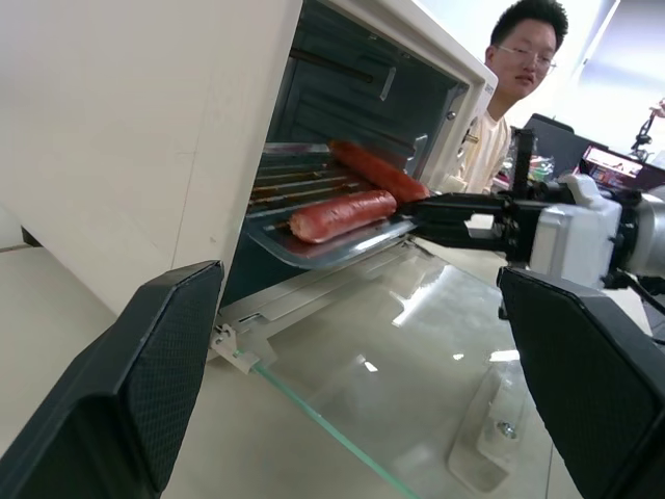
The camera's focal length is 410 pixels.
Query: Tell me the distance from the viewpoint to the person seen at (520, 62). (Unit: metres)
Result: Estimated at 0.945 m.
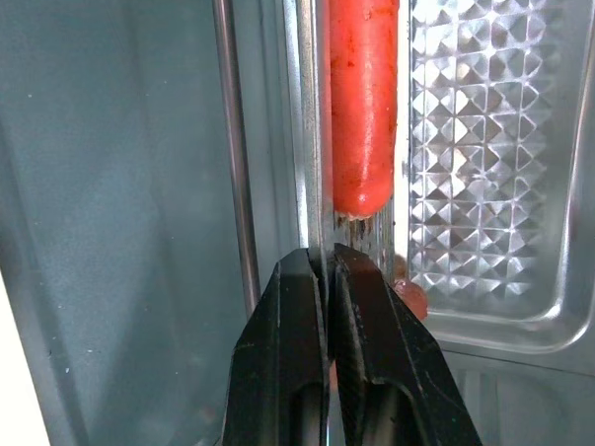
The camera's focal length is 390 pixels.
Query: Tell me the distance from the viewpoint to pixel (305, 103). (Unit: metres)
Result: Estimated at 0.078 m.
